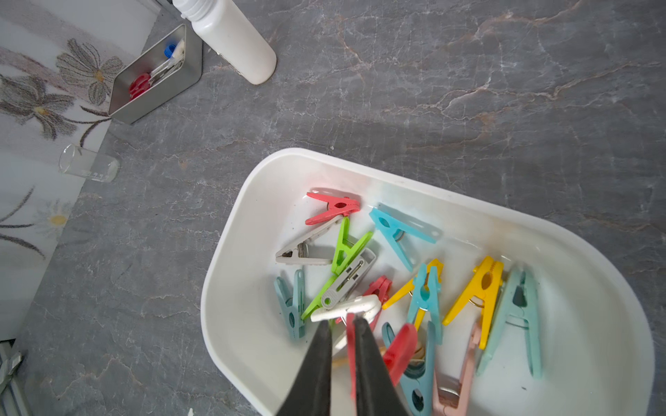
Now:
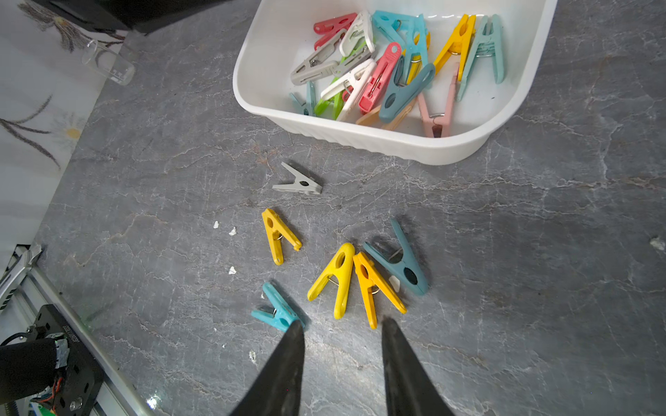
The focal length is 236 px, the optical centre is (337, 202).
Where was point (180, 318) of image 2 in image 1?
out of view
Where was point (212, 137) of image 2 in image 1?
[191, 289]
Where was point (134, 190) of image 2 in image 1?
[111, 323]
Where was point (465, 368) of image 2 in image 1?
out of view
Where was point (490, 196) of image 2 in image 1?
out of view
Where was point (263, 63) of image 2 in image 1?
[240, 265]
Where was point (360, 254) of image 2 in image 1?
out of view
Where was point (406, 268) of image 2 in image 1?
out of view
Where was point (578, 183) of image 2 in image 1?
out of view
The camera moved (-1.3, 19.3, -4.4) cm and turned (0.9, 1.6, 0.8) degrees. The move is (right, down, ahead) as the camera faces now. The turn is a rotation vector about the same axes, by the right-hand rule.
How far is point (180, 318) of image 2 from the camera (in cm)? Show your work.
Same point in image 1: out of view, so can't triangulate
Depth ~ 27.9 cm
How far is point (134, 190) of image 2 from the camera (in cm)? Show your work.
Same point in image 1: (111, 323)
Lens distortion: small, but non-square pixels can throw off triangulation
Depth ~ 37.5 cm
